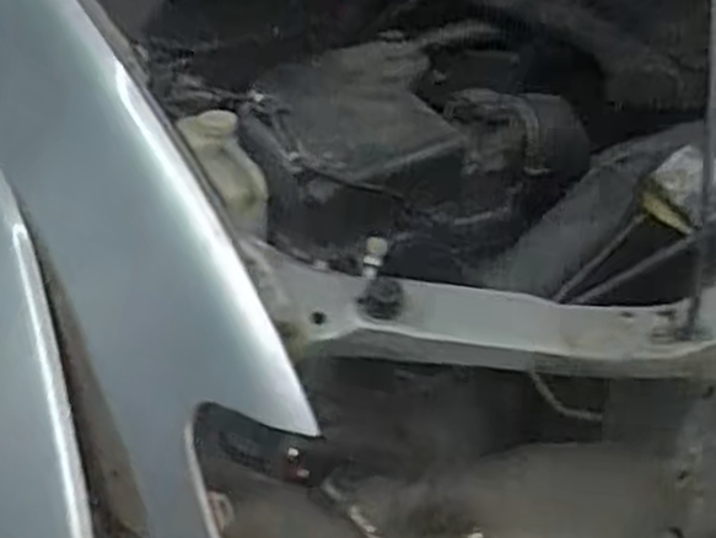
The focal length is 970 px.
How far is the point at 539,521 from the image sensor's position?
89.2cm

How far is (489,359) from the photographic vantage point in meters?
0.76

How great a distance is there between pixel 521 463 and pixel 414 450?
100 mm

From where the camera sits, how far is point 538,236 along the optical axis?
920 millimetres

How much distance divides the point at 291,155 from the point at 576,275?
0.29 meters

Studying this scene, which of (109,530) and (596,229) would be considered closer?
(109,530)

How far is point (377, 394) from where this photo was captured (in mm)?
889

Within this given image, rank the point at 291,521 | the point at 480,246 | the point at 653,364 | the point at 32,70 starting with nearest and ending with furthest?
the point at 653,364, the point at 291,521, the point at 480,246, the point at 32,70

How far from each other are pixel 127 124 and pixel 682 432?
0.57 metres

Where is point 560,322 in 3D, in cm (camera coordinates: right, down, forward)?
(15.7, 4.1, 74.7)

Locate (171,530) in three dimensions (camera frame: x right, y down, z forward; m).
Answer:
(-0.142, 0.198, 0.748)

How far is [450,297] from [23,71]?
0.62m

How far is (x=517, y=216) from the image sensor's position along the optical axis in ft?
3.09

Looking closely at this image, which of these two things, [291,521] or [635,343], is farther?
[291,521]

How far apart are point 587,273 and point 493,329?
0.20m

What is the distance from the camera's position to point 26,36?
3.603ft

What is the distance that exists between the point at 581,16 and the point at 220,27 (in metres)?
0.46

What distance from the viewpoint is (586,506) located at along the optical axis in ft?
2.87

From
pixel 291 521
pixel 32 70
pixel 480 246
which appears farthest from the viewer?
pixel 32 70

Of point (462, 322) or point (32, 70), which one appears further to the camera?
point (32, 70)

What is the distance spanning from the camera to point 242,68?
1191 mm

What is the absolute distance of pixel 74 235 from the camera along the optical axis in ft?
3.31

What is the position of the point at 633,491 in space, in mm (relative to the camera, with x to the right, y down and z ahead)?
(242, 196, 856)
